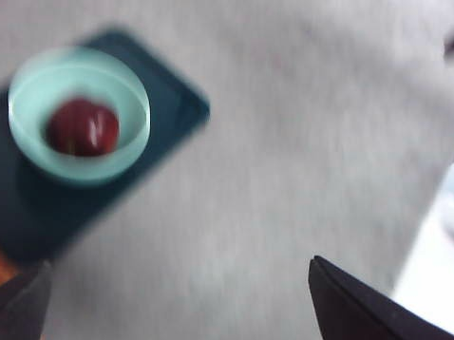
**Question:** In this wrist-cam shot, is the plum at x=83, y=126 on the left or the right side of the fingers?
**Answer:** Left.

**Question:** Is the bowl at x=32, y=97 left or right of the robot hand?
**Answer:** Left.

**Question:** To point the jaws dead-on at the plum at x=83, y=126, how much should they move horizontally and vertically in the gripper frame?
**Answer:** Left: 8.8 centimeters / down: 2.9 centimeters.

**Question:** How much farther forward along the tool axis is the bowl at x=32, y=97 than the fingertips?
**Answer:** 29.2 centimeters.

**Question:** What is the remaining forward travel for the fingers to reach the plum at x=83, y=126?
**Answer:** 26.5 centimeters.

